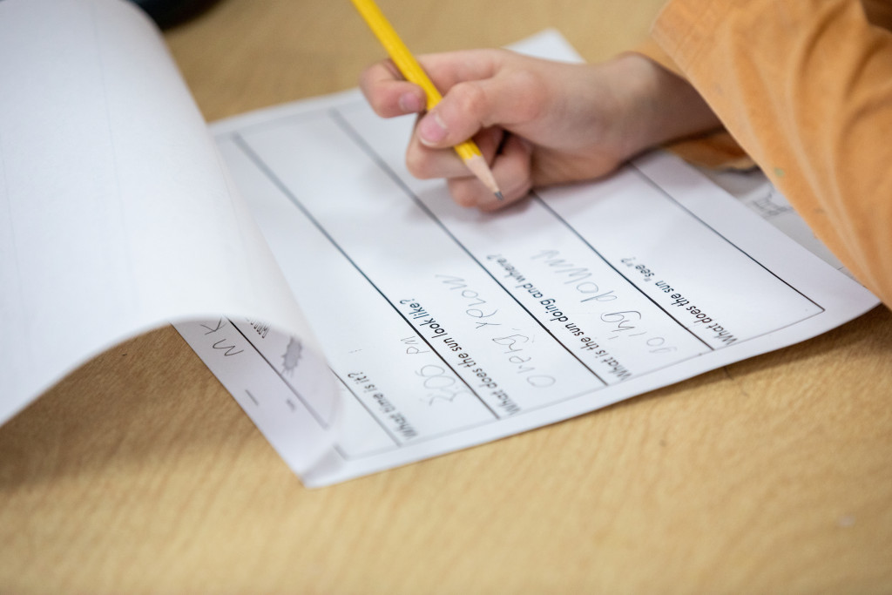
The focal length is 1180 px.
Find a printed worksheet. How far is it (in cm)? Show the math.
Pixel: (488, 290)
Edge pixels: (178, 327), (862, 290)
Span in pixels = √((862 − 178)² + (327 − 290)²) = 685 px
Real span ≈ 27.5 cm
Distance from the camera = focal length × real span ÷ span in pixels = 1180 × 27.5 ÷ 685 = 47.4 cm
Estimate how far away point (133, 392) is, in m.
0.44
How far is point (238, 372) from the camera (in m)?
0.45
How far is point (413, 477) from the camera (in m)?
0.41
